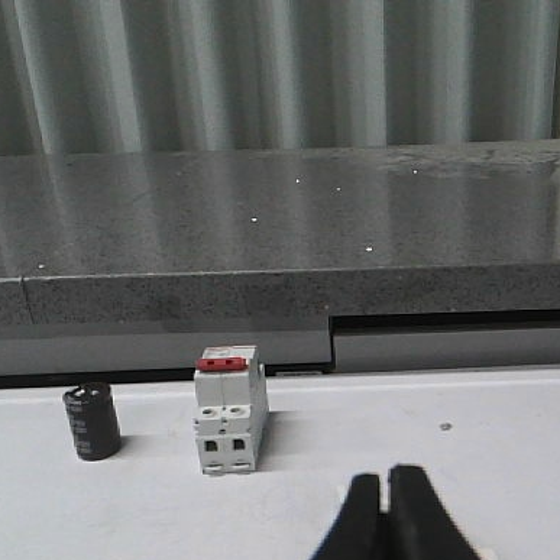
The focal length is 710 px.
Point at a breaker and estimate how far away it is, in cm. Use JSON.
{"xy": [232, 416], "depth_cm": 45.3}
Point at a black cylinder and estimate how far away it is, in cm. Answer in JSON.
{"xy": [90, 405], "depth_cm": 46.9}
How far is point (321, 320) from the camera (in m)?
0.575
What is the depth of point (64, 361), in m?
0.583
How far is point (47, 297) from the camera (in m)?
0.545
